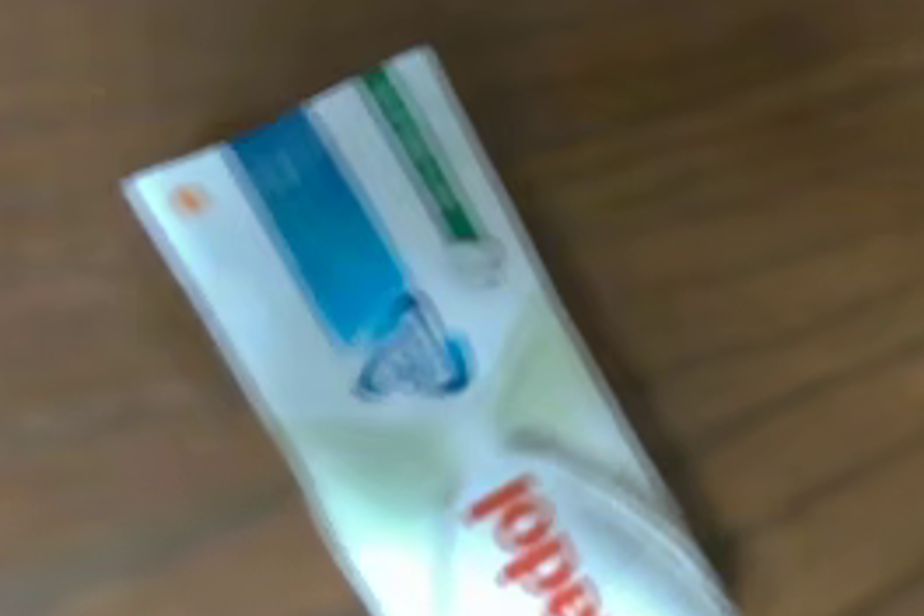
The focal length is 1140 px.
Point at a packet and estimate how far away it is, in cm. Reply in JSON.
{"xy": [337, 225], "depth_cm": 17.1}
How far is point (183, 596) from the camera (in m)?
0.192
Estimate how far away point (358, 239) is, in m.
0.172
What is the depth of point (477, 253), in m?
0.177
